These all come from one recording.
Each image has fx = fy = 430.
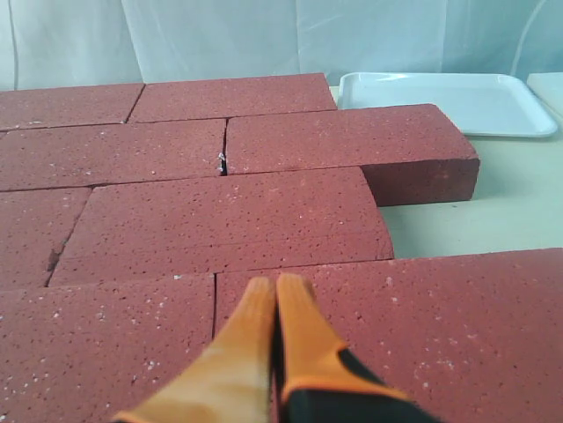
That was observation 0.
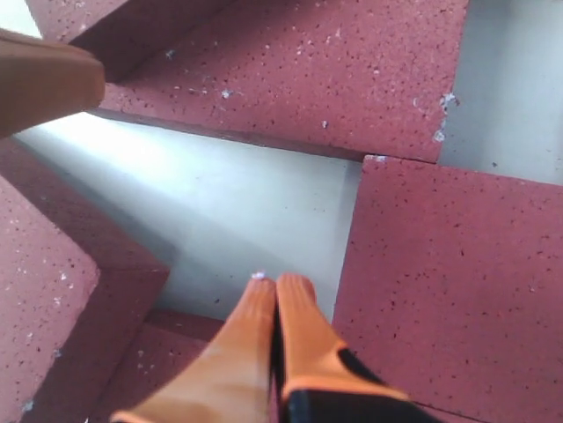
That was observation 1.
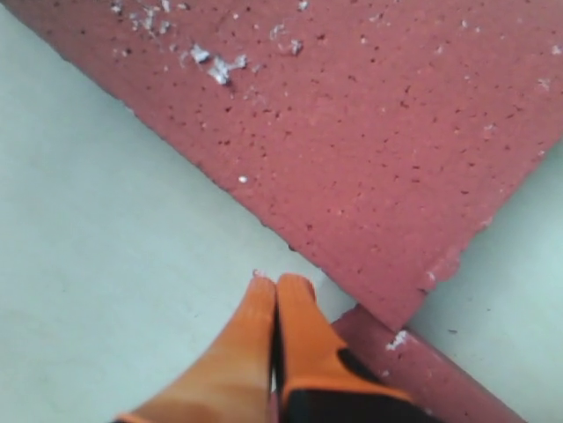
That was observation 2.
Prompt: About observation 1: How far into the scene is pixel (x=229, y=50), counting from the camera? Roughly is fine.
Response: Approximately 252 mm

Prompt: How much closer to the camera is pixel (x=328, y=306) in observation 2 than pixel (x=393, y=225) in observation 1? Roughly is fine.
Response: 37 mm

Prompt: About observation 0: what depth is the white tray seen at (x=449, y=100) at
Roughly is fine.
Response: Approximately 603 mm

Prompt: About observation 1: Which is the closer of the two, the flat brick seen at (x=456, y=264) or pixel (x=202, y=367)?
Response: Pixel (x=202, y=367)

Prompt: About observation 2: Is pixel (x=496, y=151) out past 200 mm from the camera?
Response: No

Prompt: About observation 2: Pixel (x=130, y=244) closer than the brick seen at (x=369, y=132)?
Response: No

